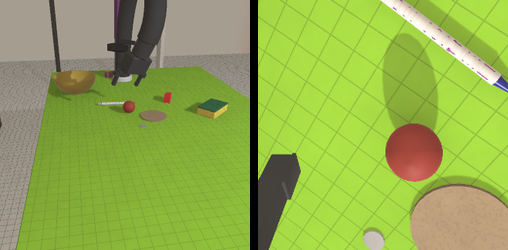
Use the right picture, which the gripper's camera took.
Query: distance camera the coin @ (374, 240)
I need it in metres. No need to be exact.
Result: roughly 0.25 metres
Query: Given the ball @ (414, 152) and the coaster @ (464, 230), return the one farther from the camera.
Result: the coaster
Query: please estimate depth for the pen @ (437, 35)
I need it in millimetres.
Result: roughly 169 millimetres
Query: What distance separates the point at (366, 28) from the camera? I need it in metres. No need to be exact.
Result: roughly 0.19 metres
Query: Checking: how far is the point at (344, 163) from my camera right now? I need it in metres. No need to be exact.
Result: roughly 0.23 metres
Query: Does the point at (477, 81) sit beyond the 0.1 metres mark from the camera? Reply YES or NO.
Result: YES
